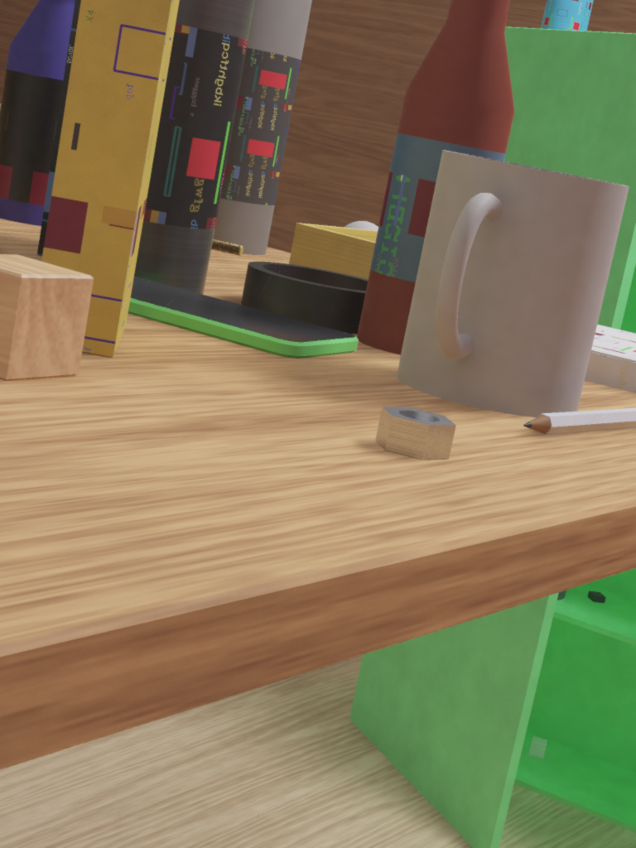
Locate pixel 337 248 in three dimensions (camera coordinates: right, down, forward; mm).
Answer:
(13, -115, 970)

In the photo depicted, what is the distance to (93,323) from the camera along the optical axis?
24.69 inches

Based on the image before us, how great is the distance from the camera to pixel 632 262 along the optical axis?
183.2 cm

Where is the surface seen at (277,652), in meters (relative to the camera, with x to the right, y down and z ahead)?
(-0.010, 0.060, 0.385)

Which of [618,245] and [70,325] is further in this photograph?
[618,245]

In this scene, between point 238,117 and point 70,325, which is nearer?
point 70,325

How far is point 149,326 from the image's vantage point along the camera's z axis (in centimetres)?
73.2

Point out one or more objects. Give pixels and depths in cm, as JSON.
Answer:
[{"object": "cube", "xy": [41, 319], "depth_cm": 55.4}]

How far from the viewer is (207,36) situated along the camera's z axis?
0.82 metres

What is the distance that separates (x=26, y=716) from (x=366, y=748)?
2.03 metres

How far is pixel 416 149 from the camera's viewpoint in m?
0.78

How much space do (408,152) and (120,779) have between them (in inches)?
56.52

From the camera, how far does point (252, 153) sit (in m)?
1.14

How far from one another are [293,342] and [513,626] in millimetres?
1333

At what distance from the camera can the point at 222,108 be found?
0.84 m

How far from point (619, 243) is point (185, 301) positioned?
116.2 cm

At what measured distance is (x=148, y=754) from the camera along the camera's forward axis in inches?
83.67

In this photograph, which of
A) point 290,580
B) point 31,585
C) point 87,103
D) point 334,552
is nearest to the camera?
point 31,585
